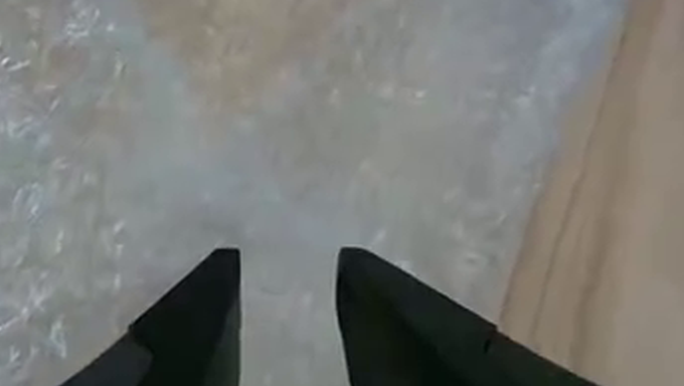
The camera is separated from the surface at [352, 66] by 21 centimetres.
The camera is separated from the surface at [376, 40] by 22 centimetres.
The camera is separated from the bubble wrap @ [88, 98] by 17 centimetres.
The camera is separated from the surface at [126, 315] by 16 centimetres.
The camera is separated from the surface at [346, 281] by 10 centimetres.
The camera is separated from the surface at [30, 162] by 16 centimetres.
